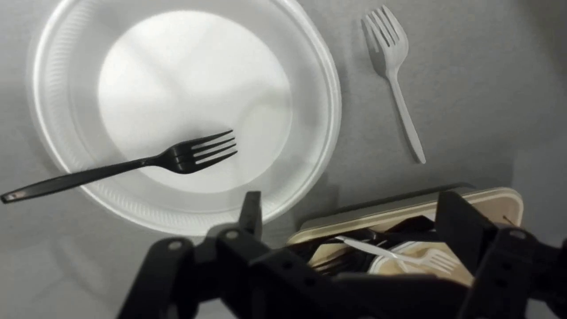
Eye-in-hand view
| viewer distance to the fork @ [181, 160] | 0.268 m. |
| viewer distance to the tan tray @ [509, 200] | 0.283 m. |
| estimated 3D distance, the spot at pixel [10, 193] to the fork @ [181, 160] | 0.138 m. |
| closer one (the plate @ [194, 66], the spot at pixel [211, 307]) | The plate @ [194, 66]. |
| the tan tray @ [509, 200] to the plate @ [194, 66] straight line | 0.288 m. |
